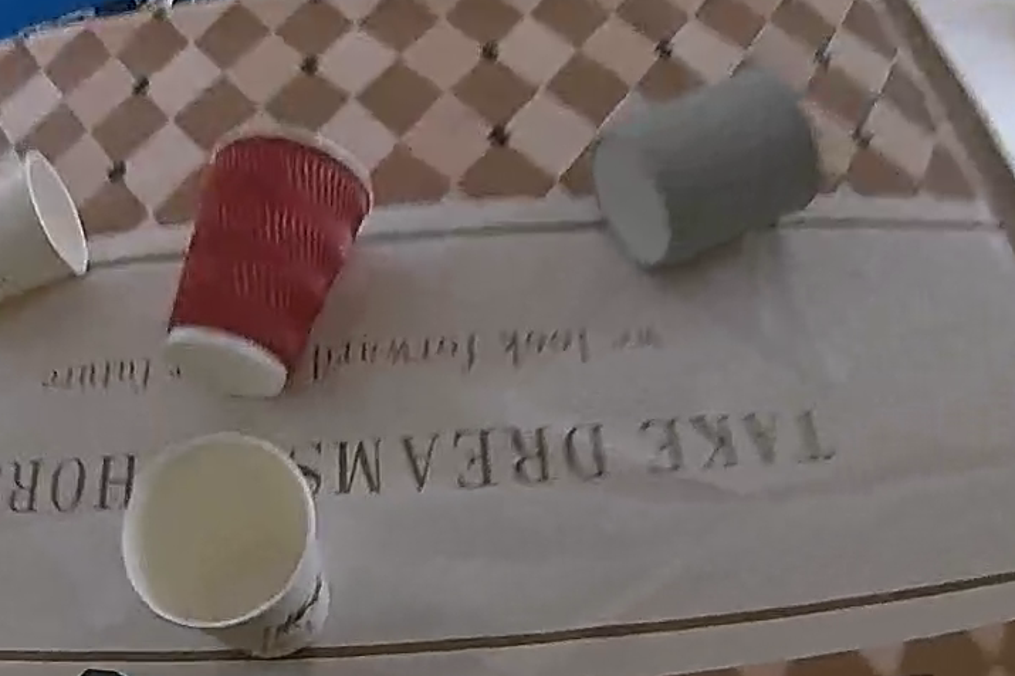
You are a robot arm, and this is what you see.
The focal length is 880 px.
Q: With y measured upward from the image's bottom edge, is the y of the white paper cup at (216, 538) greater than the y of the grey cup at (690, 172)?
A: no
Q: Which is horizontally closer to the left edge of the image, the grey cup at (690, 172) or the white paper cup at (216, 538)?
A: the white paper cup
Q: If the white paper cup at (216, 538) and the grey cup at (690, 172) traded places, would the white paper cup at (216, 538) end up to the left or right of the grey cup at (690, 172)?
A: right
